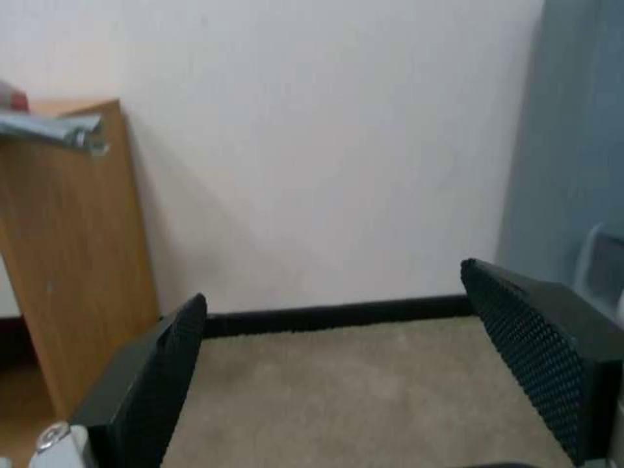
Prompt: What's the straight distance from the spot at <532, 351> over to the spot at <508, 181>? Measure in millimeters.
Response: 753 mm

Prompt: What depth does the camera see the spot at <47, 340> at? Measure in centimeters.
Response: 41.6 cm

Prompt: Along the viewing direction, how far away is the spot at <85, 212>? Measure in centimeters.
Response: 50.2 cm

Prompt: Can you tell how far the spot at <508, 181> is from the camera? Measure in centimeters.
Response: 72.3 cm

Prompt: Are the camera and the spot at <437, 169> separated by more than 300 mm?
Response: Yes

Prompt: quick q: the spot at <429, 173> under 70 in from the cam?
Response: Yes

